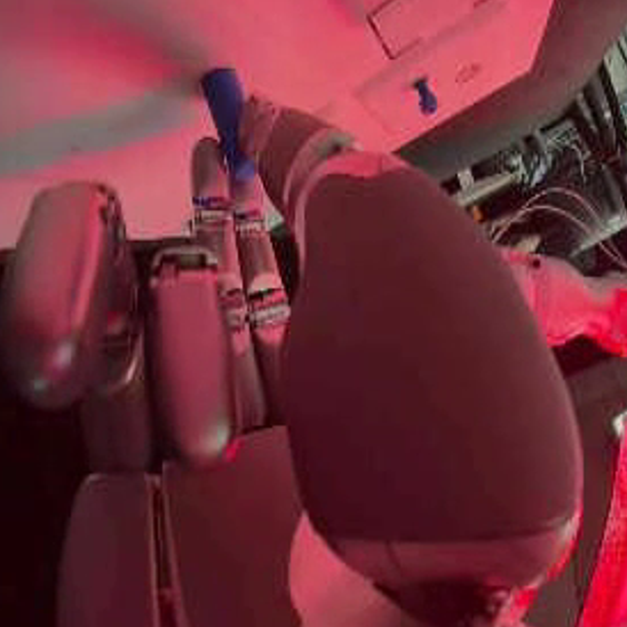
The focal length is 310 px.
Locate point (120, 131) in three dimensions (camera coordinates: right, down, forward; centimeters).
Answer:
(-10.0, -7.0, 12.7)

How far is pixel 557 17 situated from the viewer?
6.08 inches

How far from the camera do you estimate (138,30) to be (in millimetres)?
82

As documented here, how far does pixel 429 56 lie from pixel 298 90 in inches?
3.46

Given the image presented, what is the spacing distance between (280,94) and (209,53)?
5.6 centimetres

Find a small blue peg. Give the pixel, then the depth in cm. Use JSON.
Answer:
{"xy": [225, 115], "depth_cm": 11.3}

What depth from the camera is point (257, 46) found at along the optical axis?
0.382 ft

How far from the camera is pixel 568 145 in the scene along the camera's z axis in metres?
1.00

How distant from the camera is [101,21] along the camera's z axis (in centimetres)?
7.1

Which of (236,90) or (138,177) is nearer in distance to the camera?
(236,90)

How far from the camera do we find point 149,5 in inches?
2.98

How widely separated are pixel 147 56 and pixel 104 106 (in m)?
0.03

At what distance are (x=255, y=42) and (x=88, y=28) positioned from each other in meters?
0.07

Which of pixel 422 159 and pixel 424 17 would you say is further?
pixel 422 159

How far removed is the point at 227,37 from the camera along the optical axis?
10.5 cm

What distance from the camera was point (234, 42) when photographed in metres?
0.11

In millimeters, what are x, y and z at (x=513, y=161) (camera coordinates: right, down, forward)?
(998, -565, 1251)
